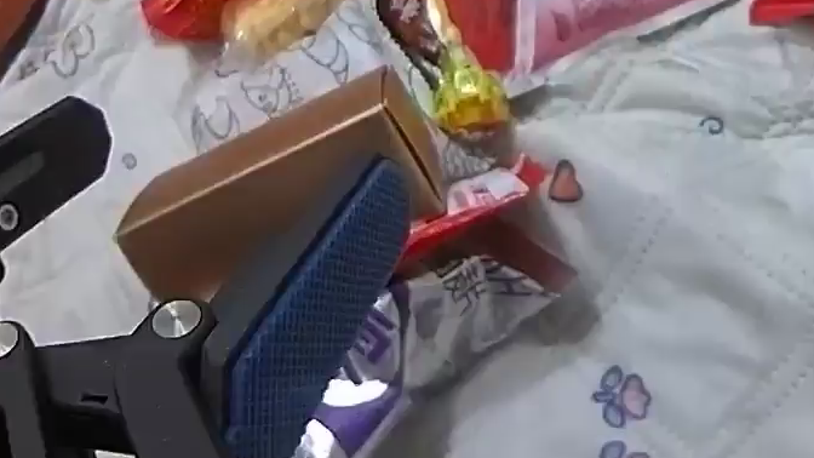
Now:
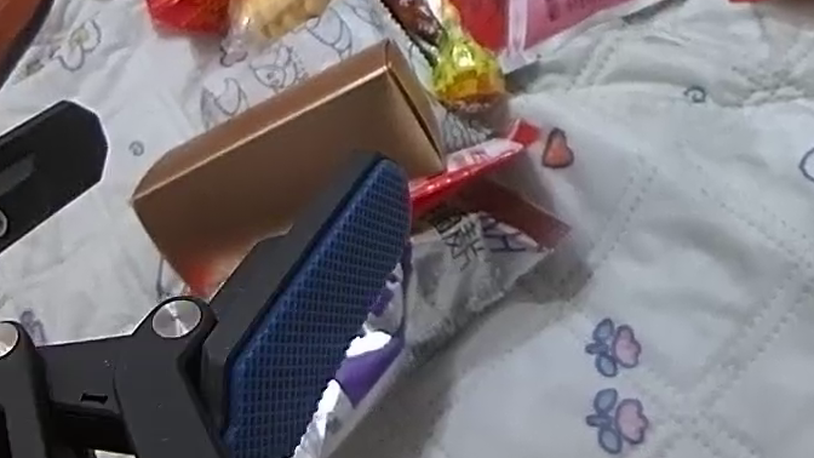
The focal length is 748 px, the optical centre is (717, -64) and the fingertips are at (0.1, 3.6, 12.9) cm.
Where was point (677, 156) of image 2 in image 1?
[693, 197]
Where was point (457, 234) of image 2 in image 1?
[457, 277]
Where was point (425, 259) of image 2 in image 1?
[424, 304]
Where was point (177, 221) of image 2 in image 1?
[164, 255]
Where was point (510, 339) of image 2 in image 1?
[514, 384]
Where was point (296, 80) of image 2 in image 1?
[289, 105]
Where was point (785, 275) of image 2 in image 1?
[805, 329]
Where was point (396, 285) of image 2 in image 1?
[393, 331]
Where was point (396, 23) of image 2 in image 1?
[396, 43]
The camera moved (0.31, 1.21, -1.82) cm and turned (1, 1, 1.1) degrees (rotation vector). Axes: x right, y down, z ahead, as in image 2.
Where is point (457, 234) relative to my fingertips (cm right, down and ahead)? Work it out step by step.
In image 1: (457, 277)
Lens distortion: too large to triangulate
Estimated depth ~ 20.2 cm
Right of the camera ~ -7.8 cm
Down from the camera ~ 8.9 cm
Offset = (right, down, depth) - fingertips = (-7.8, 8.9, 20.2) - (0.1, 3.6, 12.9) = (-7.9, 5.3, 7.3) cm
Is that point where the fingertips would close? no
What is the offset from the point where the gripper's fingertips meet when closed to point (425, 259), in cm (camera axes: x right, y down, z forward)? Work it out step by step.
In image 1: (424, 304)
Lens distortion: too large to triangulate
Estimated depth ~ 19.4 cm
Right of the camera ~ -8.6 cm
Down from the camera ~ 9.5 cm
Offset = (right, down, depth) - fingertips = (-8.6, 9.5, 19.4) - (0.1, 3.6, 12.9) = (-8.7, 5.9, 6.5) cm
Is that point where the fingertips would close? no
